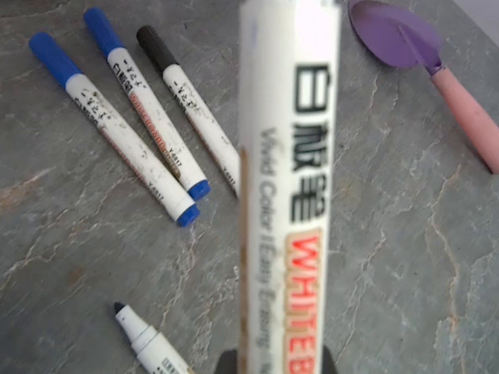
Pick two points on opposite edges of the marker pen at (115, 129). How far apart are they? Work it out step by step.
True size ≈ 13.7 cm
Edge pixels: (36, 34), (192, 220)
Size in the image = √((192 − 36)² + (220 − 34)²) = 243 px
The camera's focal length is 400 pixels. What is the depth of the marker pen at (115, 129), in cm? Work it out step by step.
Distance from the camera = focal length × true size / size in the image = 400 × 13.7 / 243 = 22.6 cm
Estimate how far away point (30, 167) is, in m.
0.205
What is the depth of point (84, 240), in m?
0.198
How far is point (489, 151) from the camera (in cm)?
34.5
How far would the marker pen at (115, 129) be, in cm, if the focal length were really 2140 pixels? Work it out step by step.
Distance from the camera = focal length × true size / size in the image = 2140 × 13.7 / 243 = 120.7 cm
